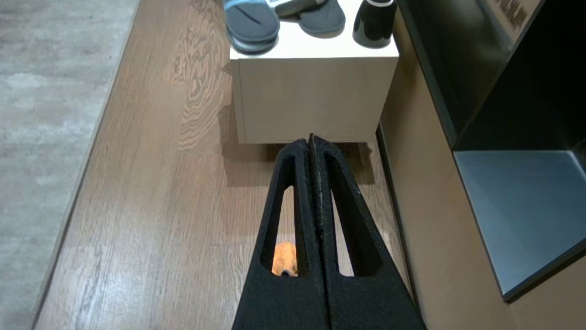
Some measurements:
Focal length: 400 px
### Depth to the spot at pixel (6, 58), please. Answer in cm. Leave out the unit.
140.2

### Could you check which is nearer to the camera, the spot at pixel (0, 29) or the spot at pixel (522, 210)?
spot at pixel (522, 210)

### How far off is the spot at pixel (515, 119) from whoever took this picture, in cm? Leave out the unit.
70.3

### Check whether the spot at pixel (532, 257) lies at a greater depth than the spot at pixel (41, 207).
No

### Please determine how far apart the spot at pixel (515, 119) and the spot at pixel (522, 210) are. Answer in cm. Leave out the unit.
16.0

